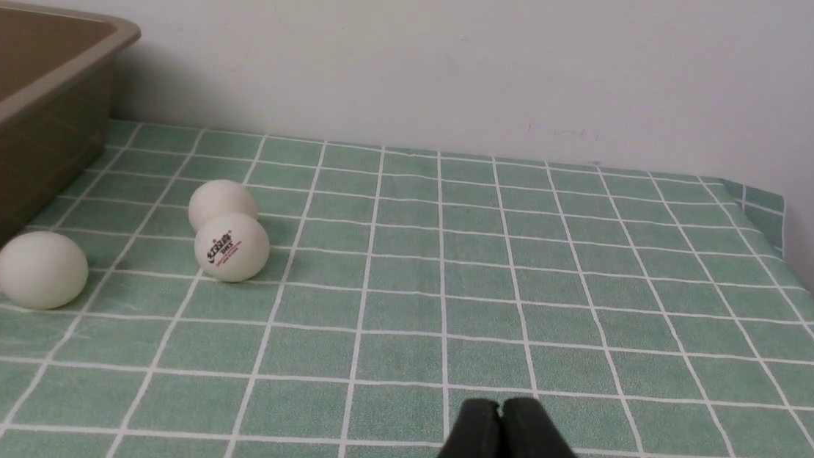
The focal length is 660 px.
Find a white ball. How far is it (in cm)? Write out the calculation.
Position in the image: (42, 259)
Opposite edges: (41, 231), (41, 309)
Size in pixels = 309 - 231 = 78 px
Actual size ~ 3.9 cm
Distance = focal length * actual size / size in pixels = 660 * 3.9 / 78 = 33.0 cm
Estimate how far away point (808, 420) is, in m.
0.355
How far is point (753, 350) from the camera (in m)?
0.399
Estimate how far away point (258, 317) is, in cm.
36.3
